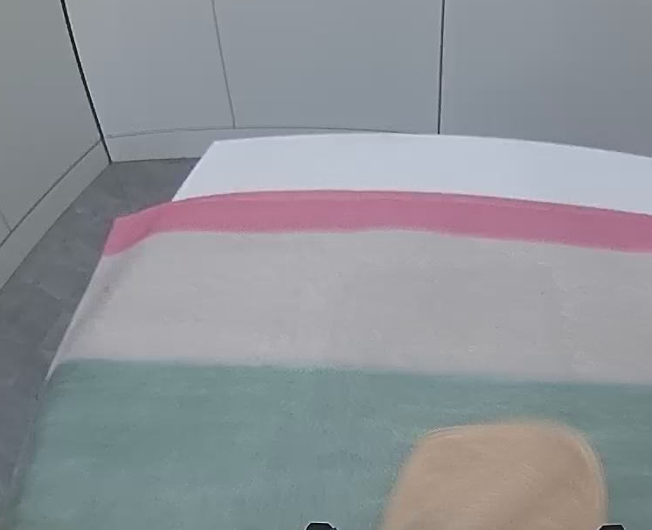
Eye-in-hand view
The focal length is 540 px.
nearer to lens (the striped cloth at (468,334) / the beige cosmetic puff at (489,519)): The beige cosmetic puff.
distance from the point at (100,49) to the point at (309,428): 130.4 cm.
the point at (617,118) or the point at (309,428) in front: The point at (309,428).
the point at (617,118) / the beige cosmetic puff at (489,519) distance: 98.6 cm.
